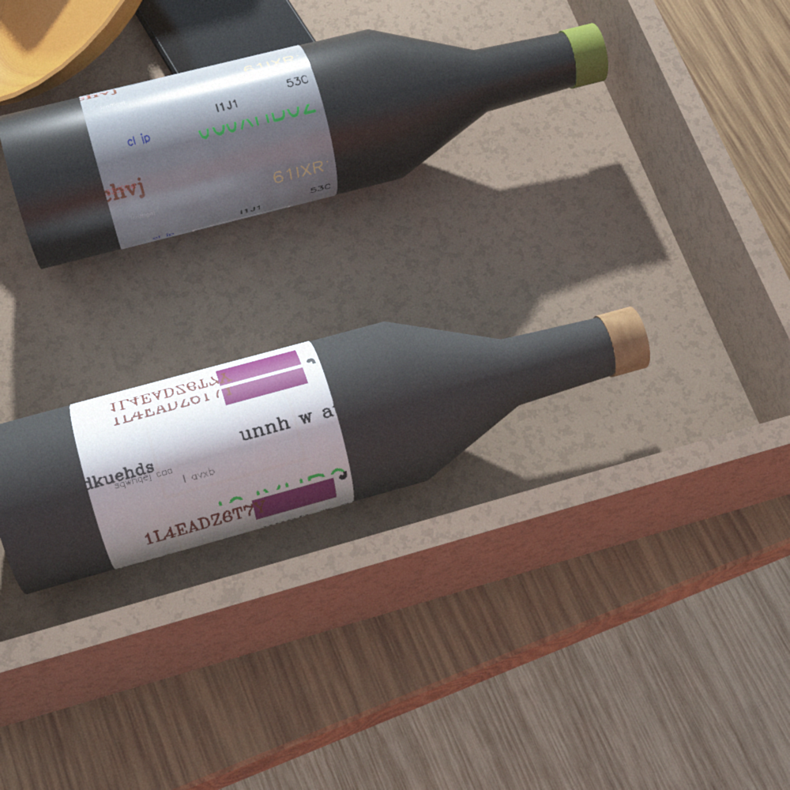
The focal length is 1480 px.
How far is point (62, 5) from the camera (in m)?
0.795
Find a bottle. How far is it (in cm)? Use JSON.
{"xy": [264, 133], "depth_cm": 70.2}
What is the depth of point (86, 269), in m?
0.753
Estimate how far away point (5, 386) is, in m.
0.724
